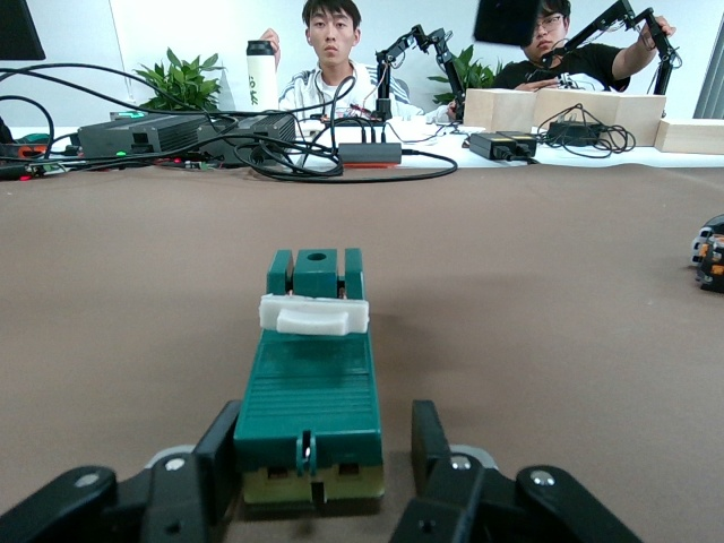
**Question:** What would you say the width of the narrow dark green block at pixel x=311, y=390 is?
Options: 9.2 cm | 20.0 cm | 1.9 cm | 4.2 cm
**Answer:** 4.2 cm

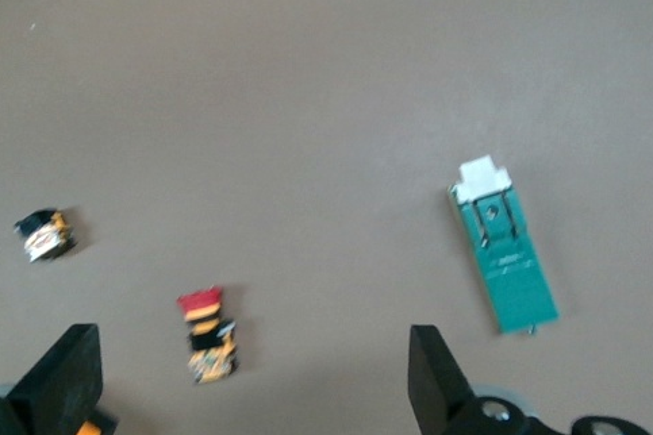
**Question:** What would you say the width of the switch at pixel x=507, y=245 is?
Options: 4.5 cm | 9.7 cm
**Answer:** 4.5 cm

